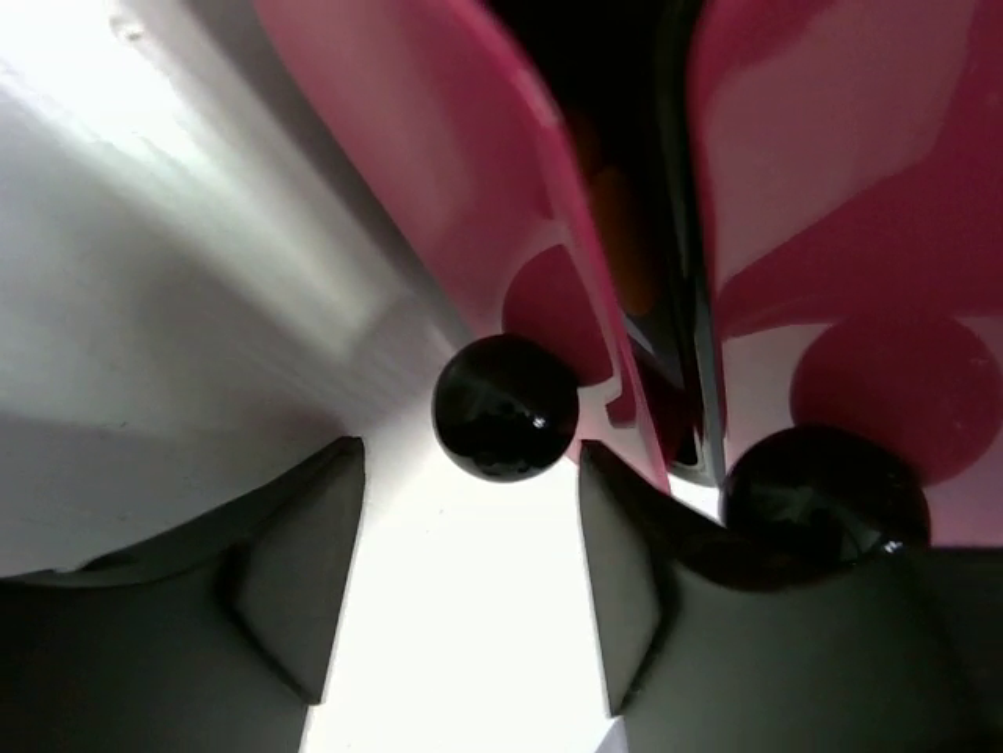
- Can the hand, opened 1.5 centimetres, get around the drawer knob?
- No.
